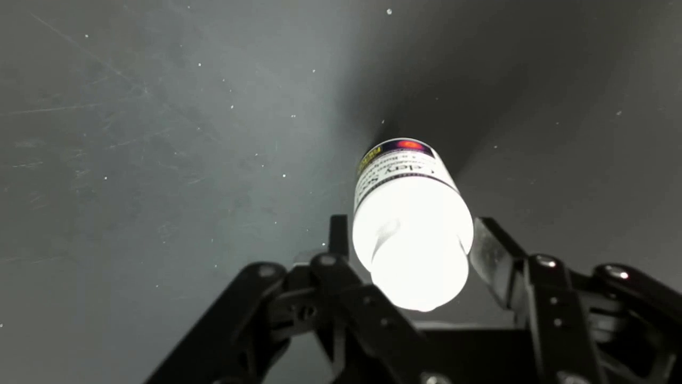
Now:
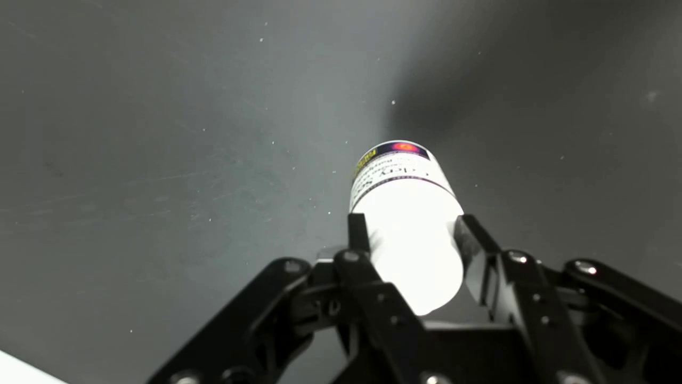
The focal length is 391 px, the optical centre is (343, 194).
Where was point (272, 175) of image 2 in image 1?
[199, 116]
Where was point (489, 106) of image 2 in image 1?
[532, 28]
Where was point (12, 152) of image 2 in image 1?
out of view
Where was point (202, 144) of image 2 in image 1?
[85, 60]
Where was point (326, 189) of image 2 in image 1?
[280, 141]
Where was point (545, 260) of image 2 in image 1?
[569, 250]
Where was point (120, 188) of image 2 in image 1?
out of view
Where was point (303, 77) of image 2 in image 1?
out of view
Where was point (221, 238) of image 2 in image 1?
[124, 205]
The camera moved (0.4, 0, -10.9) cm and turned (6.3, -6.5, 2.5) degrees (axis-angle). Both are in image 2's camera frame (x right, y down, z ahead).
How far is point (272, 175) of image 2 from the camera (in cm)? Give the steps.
In image 1: (199, 116)
Lens distortion: small
Corrected for the turn = (199, 116) rotated by (-6.3, 6.5, -2.5) degrees = (247, 167)
Shift in x = 247 − 272 = -25 px
Pixels from centre = 247 − 343 = -96 px
Depth = (focal length × move right − pixels from centre × move ahead) ÷ shift = (391 × 0.4 − (-96) × (-10.9)) ÷ (-25) = (156.4 − 1046.4) ÷ (-25) = -890 ÷ (-25) = 35.6 cm
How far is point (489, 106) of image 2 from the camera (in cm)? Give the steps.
In image 1: (532, 28)
Lens distortion: small
Corrected for the turn = (532, 28) rotated by (-6.3, 6.5, -2.5) degrees = (574, 59)
Shift in x = 574 − 489 = 85 px
Pixels from centre = 574 − 343 = 231 px
Depth = (focal length × move right − pixels from centre × move ahead) ÷ shift = (391 × 0.4 − 231 × (-10.9)) ÷ 85 = (156.4 − (-2517.9)) ÷ 85 = 2674.3 ÷ 85 = 31.5 cm
